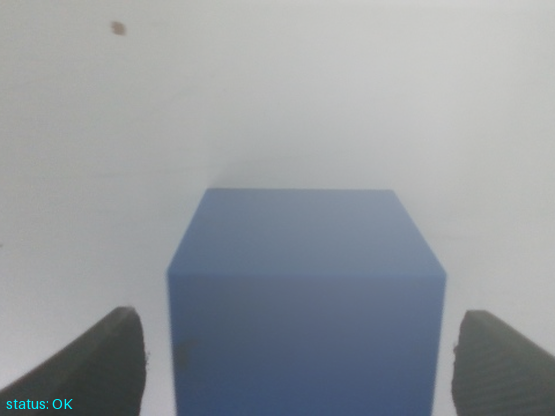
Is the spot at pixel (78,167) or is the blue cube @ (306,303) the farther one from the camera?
The spot at pixel (78,167)

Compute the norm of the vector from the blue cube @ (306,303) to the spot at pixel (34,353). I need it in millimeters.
112 mm

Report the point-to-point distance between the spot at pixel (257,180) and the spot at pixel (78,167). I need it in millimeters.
52 mm

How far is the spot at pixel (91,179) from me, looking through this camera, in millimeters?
153 mm

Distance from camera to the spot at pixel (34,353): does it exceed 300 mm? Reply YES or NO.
NO

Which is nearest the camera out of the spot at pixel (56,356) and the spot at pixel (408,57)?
The spot at pixel (56,356)

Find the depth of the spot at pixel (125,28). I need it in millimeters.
140 mm

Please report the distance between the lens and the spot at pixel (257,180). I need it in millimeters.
154 mm

